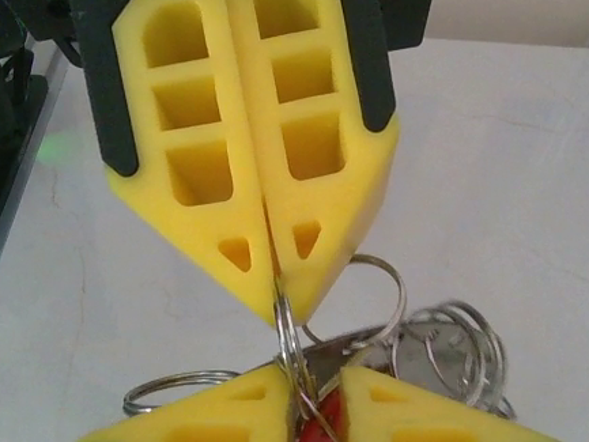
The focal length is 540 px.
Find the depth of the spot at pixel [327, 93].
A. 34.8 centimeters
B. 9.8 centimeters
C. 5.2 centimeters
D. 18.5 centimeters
B. 9.8 centimeters
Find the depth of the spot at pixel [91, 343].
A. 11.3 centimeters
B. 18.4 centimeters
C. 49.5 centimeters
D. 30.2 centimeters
D. 30.2 centimeters
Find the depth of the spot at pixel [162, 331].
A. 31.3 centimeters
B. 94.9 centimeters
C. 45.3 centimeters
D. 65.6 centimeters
A. 31.3 centimeters
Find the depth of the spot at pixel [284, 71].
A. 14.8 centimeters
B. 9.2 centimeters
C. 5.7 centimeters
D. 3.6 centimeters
B. 9.2 centimeters
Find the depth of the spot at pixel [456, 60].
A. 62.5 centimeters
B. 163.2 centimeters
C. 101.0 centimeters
A. 62.5 centimeters
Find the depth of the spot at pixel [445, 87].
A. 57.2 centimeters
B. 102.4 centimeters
A. 57.2 centimeters
